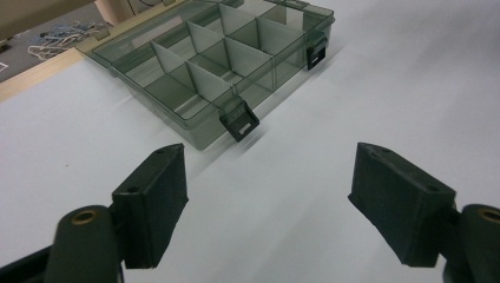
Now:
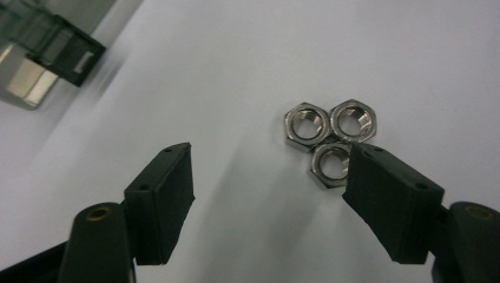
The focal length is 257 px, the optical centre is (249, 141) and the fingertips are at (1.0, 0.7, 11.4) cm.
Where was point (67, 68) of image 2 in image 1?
[236, 129]
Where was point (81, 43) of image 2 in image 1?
[248, 116]
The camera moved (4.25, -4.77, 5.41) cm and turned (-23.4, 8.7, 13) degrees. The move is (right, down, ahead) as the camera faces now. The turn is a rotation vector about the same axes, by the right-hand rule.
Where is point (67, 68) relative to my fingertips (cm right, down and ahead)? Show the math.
In image 1: (236, 129)
Lens distortion: small
Without the rotation = (236, 129) rotated by (23.4, -8.7, -13) degrees = (177, 23)
Parallax in x = 177 − 67 = 110 px
Pixels from centre = 177 − 249 = -72 px
Depth = (focal length × move right − pixels from centre × move ahead) / parallax = (257 × 4.25 − (-72) × 5.41) / 110 = (1092.25 − (-389.52)) / 110 = 1481.77 / 110 = 13.5 cm
Right of the camera ≈ -9.7 cm
Down from the camera ≈ -3.9 cm
From the fingertips = (right, down, depth) − fingertips = (-9.7, -3.9, 13.5) − (1.0, 0.7, 11.4) = (-10.7, -4.6, 2.1) cm
Would closing now pinch that exact spot? no
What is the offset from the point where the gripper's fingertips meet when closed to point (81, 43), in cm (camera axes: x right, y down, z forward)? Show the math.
In image 1: (248, 116)
Lens distortion: small
Without the rotation = (248, 116) rotated by (23.4, -8.7, -13) degrees = (186, 4)
Parallax in x = 186 − 81 = 105 px
Pixels from centre = 186 − 249 = -63 px
Depth = (focal length × move right − pixels from centre × move ahead) / parallax = (257 × 4.25 − (-63) × 5.41) / 105 = (1092.25 − (-340.83)) / 105 = 1433.08 / 105 = 13.6 cm
Right of the camera ≈ -9.0 cm
Down from the camera ≈ -5.3 cm
From the fingertips = (right, down, depth) − fingertips = (-9.0, -5.3, 13.6) − (1.0, 0.7, 11.4) = (-10.0, -6.0, 2.2) cm
Would closing now pinch that exact spot? no
